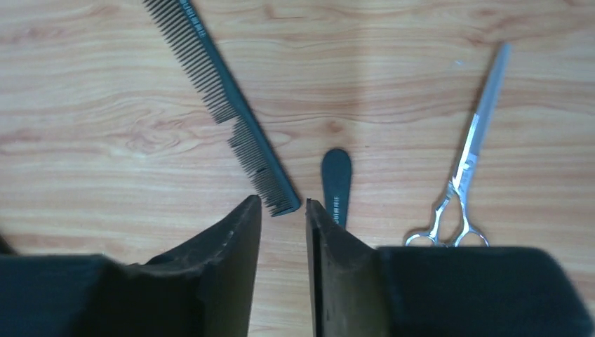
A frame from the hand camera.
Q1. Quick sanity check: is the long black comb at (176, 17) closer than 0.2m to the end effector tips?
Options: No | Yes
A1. Yes

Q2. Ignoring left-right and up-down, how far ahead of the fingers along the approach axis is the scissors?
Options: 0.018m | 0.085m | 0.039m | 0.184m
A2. 0.039m

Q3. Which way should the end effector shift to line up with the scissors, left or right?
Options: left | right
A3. right

